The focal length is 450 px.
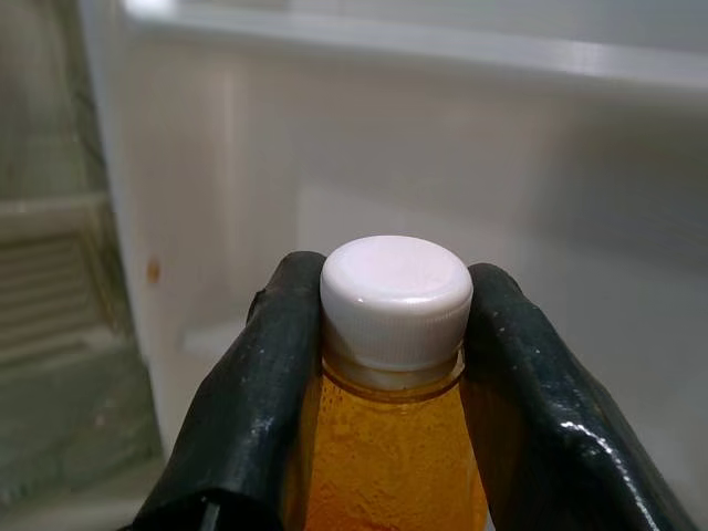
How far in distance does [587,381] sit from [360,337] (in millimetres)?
34

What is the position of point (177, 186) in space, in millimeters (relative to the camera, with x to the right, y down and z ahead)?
(-107, -45, 272)

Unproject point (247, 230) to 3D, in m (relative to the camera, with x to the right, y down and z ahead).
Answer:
(-0.075, -0.021, 0.314)

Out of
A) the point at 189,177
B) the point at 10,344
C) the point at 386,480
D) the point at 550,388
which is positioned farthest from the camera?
the point at 10,344

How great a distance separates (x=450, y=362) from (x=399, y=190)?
179 millimetres

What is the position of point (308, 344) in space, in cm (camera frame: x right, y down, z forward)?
(-0.7, 1.3, 6.7)

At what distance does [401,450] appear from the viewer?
0.272 feet

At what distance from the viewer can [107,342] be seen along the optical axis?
50.1 cm

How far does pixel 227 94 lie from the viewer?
258 millimetres

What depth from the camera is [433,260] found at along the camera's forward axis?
87 millimetres

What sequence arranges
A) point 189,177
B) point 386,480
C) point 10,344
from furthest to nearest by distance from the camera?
point 10,344 > point 189,177 > point 386,480

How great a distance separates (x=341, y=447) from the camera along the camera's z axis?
0.278 feet

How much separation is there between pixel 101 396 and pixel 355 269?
568 millimetres

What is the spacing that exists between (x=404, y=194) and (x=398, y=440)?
182 mm

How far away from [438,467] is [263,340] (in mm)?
46

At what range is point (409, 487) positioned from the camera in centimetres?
8.7

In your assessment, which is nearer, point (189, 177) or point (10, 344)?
point (189, 177)

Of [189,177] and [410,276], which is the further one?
[189,177]

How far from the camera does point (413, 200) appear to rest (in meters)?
0.248

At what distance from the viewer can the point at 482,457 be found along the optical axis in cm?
7.7

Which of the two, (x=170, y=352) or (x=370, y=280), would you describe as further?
(x=170, y=352)

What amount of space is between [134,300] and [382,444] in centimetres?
24.7

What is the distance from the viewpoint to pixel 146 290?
0.283 m
